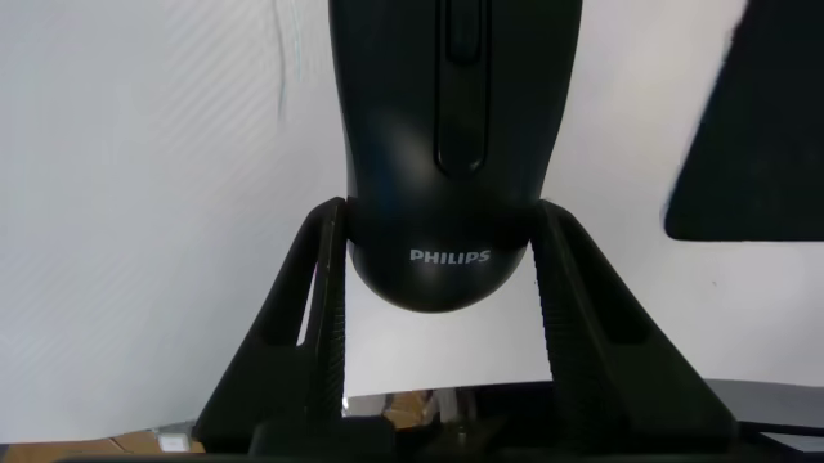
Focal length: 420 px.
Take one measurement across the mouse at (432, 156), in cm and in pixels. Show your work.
True size ≈ 5.0 cm
Edges: (346, 156), (550, 156)
Size in pixels = 550 − 346 = 204 px
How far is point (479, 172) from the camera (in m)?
0.097
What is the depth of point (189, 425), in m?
0.278
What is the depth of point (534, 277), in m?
0.250
